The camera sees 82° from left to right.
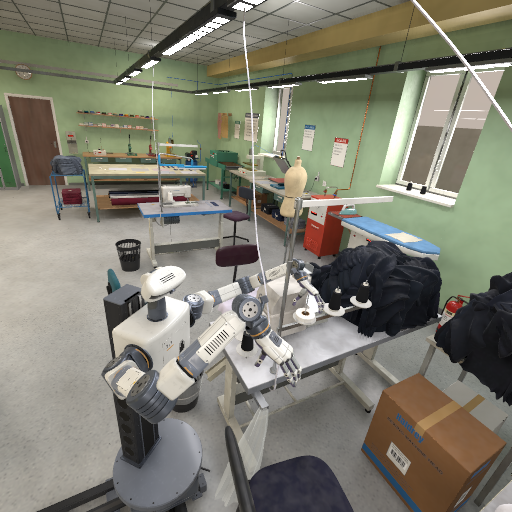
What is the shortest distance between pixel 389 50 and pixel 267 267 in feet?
10.600

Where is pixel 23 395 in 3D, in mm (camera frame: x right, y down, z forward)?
(-1679, 1007, 2116)

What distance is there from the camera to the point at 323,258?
479.5 centimetres

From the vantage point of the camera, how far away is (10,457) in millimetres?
1743

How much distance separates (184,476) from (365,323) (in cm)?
131.2

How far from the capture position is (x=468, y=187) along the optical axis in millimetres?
3136

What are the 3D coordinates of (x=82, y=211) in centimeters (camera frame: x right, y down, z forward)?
(-350.0, -89.8, 591.1)

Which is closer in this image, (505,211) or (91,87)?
(505,211)

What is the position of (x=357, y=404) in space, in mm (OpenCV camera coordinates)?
(792, 1159, 2287)

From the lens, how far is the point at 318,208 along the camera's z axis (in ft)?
14.925

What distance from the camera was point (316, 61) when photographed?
4.885 m

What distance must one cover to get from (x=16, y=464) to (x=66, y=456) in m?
0.260

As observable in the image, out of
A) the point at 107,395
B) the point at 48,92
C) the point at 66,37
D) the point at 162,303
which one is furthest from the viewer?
the point at 48,92

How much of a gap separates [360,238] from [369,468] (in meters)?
2.547

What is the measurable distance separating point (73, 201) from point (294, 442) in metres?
5.544

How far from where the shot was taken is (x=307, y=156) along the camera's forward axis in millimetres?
5394

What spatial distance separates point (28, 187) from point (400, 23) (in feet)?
27.094

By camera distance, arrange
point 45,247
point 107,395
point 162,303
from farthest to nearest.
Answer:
point 45,247 → point 107,395 → point 162,303

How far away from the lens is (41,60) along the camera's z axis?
21.468 ft

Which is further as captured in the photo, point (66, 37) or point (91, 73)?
point (91, 73)

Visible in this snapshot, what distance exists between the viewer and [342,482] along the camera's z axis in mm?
1772

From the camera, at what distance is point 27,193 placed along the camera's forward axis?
6732 millimetres

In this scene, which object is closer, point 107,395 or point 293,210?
point 107,395
